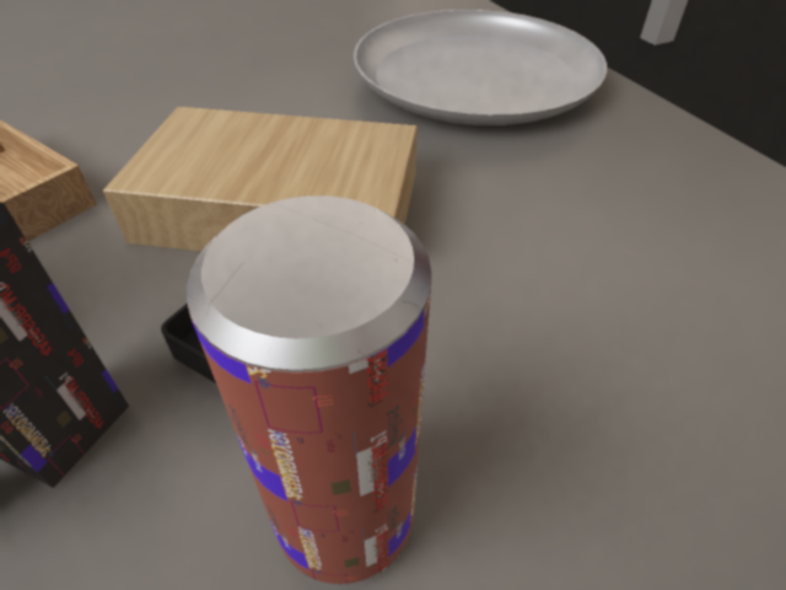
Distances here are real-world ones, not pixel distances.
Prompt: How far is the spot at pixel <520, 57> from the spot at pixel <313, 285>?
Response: about 18.2 in

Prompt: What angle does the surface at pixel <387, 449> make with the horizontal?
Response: about 90 deg

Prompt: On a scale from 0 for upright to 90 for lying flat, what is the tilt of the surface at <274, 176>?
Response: about 90 deg

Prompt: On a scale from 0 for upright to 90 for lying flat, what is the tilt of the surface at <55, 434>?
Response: about 0 deg

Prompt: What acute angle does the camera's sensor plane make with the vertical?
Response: about 46 deg

